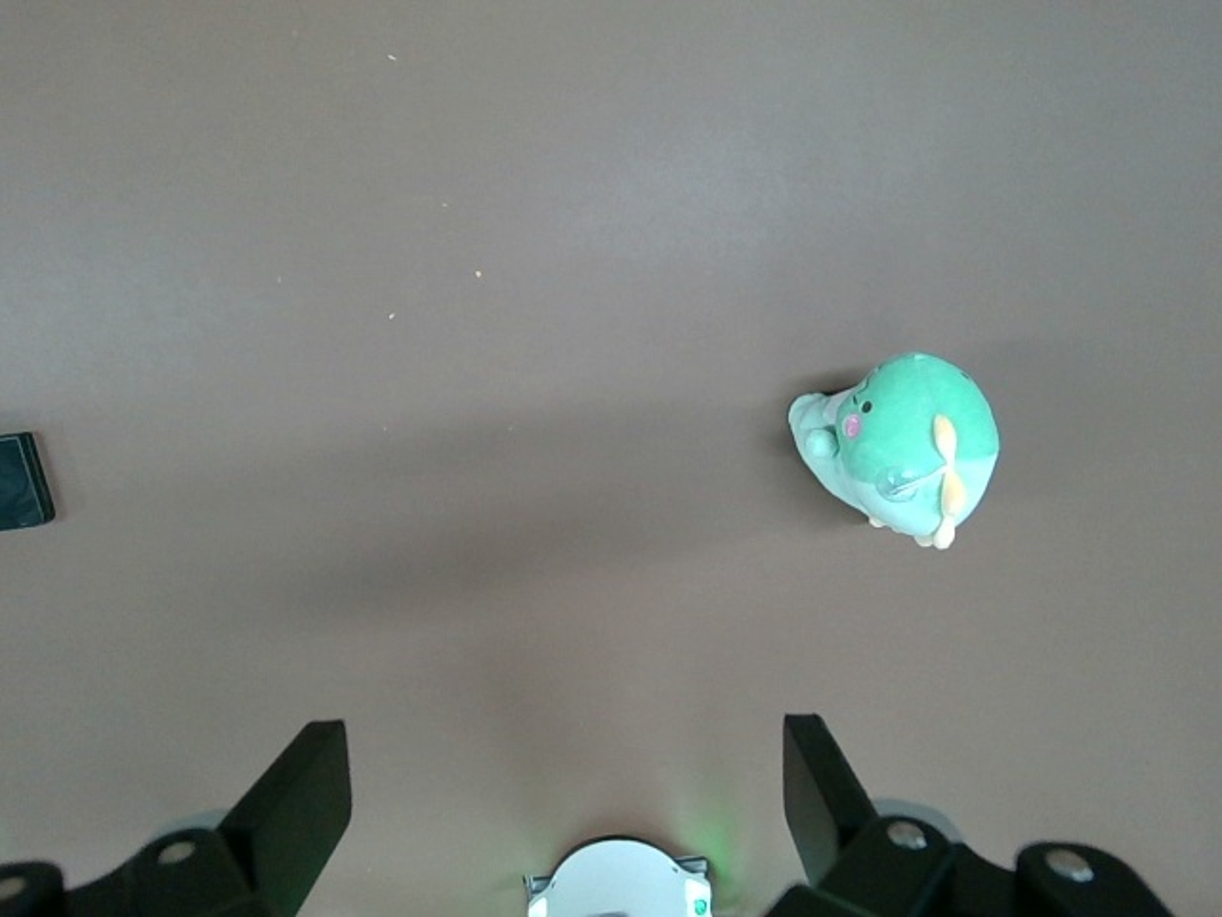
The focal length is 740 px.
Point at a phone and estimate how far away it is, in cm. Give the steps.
Location: (21, 480)
Edge pixels: (27, 432), (27, 528)
Span in pixels = 528 - 432 = 96 px
True span: about 8.6 cm
Distance = focal length * true span / span in pixels = 740 * 8.6 / 96 = 66.3 cm
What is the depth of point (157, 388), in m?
0.640
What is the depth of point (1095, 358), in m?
0.626
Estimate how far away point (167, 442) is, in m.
0.651
